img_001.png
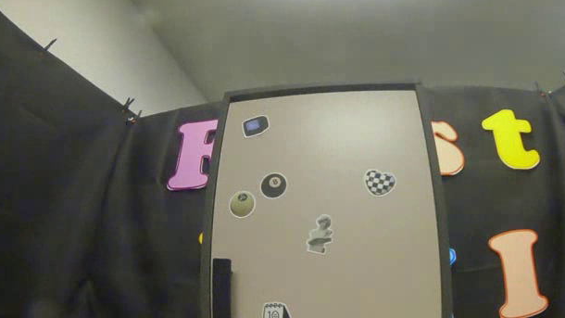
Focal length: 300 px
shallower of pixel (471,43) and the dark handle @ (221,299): The dark handle @ (221,299)
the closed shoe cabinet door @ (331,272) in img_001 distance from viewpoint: 0.396 m
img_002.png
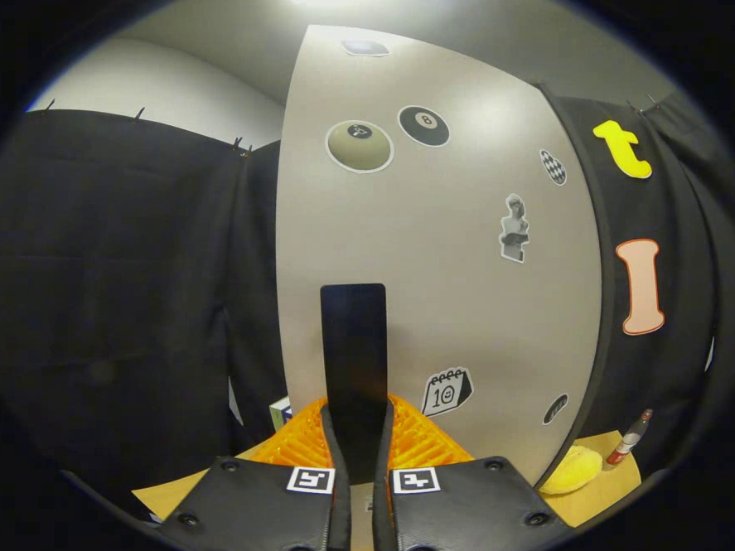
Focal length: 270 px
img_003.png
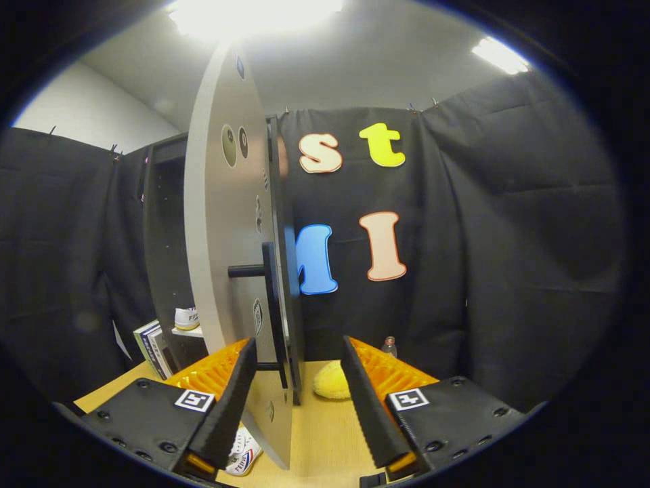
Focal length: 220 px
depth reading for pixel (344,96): 1.353 m
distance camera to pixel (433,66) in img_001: 2.147 m
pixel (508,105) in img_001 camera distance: 0.829 m
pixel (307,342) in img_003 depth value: 0.810 m
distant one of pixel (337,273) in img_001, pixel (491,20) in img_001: Pixel (491,20) in img_001
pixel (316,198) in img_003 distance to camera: 0.841 m
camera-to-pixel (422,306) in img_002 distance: 0.165 m
